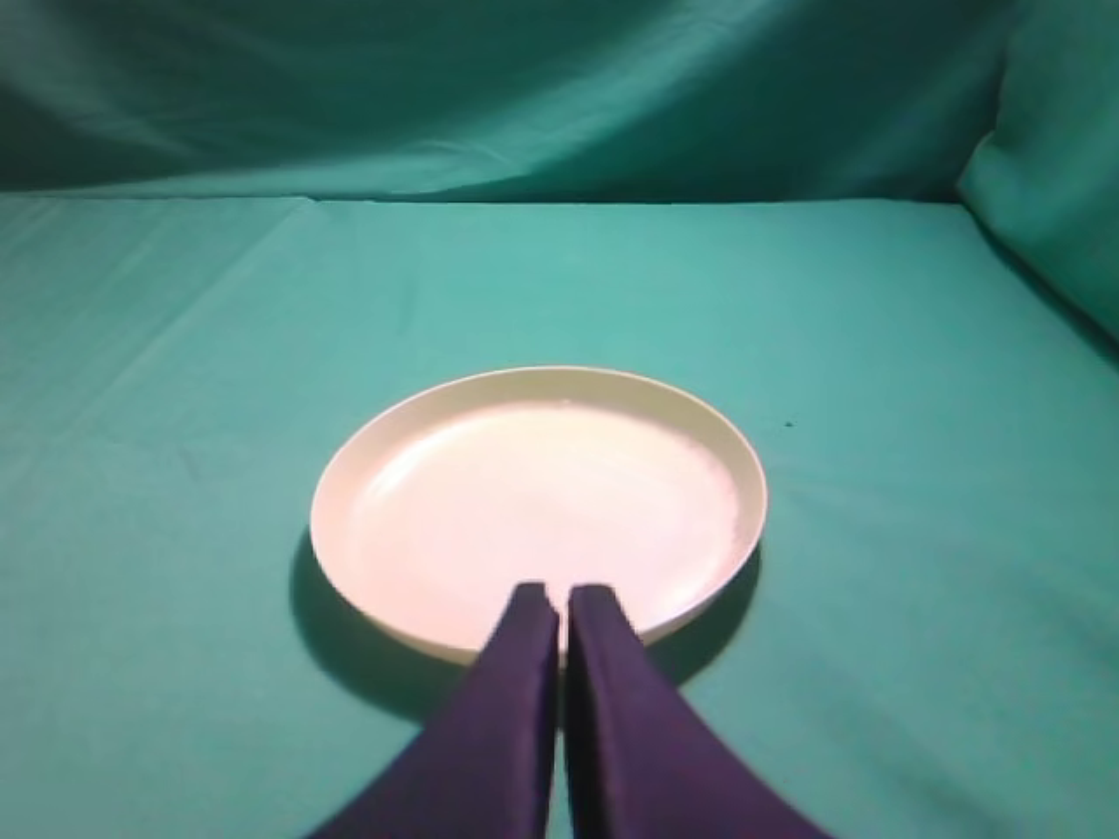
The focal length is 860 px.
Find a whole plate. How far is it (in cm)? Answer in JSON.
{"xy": [527, 499], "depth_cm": 37.2}
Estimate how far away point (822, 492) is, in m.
0.371
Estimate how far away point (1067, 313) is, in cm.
48.6
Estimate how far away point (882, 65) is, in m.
0.611
